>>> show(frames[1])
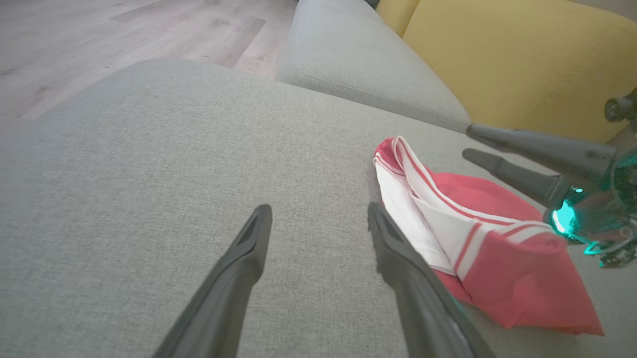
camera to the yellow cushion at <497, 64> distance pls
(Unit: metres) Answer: Around 0.696 m.
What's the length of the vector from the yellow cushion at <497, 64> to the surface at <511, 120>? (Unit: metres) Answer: About 0.199 m apart.
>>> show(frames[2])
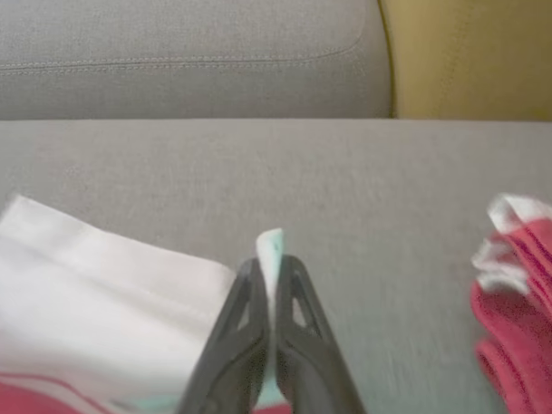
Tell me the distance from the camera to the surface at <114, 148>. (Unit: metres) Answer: It's 0.308 m away.
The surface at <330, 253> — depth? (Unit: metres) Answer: Roughly 0.227 m from the viewpoint.
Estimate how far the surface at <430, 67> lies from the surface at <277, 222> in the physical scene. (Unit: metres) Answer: About 0.270 m.
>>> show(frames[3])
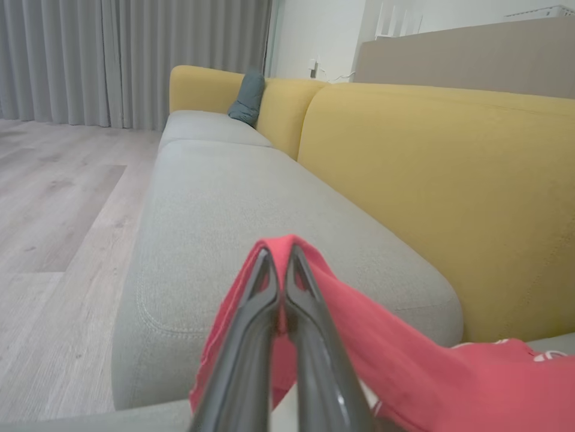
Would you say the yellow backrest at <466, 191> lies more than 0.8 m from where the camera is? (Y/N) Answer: N
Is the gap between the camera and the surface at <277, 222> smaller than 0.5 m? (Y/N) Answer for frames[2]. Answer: Y
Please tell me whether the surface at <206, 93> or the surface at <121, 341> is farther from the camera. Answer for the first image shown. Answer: The surface at <206, 93>, it's more distant.
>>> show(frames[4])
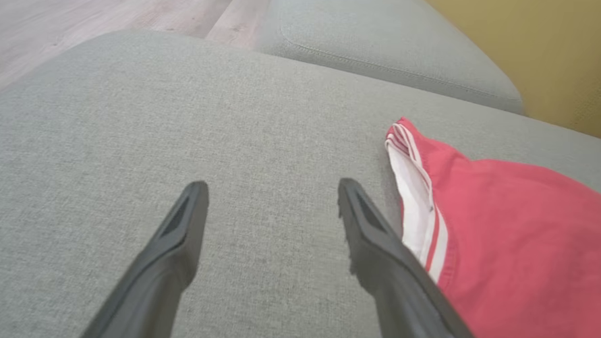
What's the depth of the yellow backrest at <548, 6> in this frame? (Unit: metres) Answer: 0.758 m from the camera.
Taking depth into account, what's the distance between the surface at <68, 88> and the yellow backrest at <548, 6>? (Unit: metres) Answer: Best guess: 0.952 m.
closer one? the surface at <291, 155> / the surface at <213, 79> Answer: The surface at <291, 155>, I think.
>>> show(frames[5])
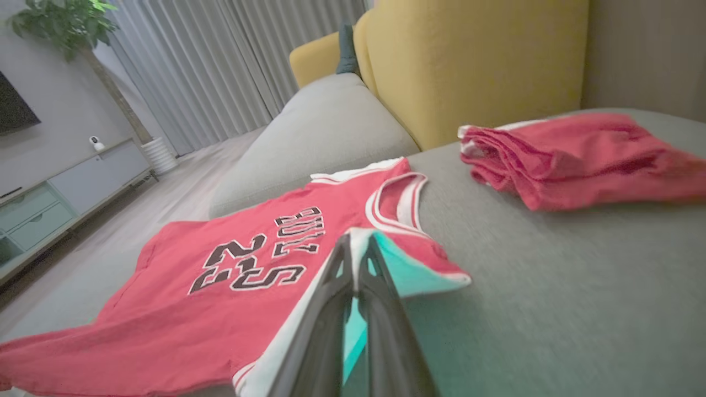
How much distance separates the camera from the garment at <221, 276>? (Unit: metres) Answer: It's roughly 0.283 m from the lens.
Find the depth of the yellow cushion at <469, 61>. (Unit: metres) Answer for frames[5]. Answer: Estimated at 0.473 m.
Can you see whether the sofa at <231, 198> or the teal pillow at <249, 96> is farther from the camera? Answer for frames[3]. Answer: That would be the teal pillow.
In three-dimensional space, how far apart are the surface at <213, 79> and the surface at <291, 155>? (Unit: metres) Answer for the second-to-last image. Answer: Approximately 0.143 m.
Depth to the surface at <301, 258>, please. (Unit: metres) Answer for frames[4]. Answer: 0.210 m from the camera.
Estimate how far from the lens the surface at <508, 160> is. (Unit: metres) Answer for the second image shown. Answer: 0.288 m, roughly.
